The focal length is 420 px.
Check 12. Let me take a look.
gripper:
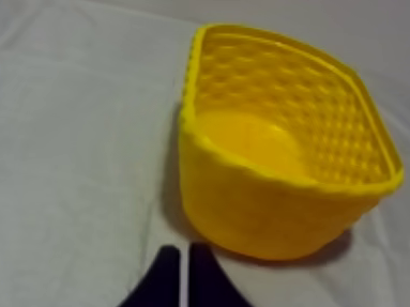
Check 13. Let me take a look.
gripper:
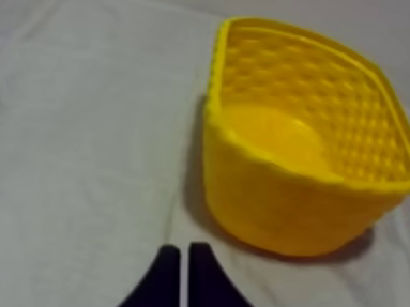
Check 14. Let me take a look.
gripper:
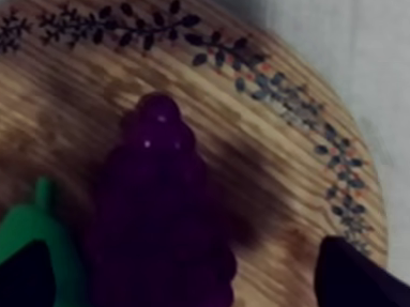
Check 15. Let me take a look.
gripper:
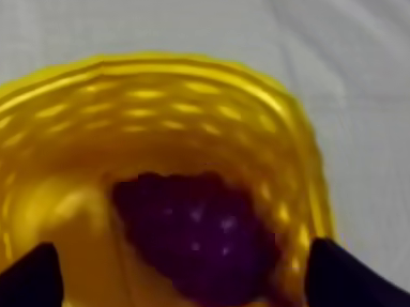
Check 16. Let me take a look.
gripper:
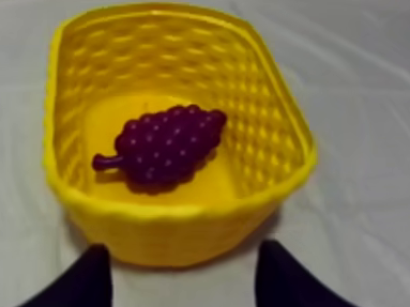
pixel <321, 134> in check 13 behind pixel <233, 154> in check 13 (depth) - 19.6 cm
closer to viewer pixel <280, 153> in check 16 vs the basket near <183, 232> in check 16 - the basket near <183, 232> in check 16
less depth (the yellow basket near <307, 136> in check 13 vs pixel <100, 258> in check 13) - pixel <100, 258> in check 13
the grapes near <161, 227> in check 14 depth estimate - 15.6 cm
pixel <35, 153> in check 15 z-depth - 22.0 cm
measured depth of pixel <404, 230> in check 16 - 37.7 cm
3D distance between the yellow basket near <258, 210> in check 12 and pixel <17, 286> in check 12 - 17.9 cm
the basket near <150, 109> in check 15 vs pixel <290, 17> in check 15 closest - the basket near <150, 109> in check 15
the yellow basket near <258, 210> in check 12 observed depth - 28.3 cm
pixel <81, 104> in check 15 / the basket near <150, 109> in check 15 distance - 3.8 cm
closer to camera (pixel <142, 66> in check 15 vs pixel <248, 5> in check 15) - pixel <142, 66> in check 15
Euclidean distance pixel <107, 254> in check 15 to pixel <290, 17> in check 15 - 22.4 cm
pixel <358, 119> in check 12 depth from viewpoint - 39.3 cm
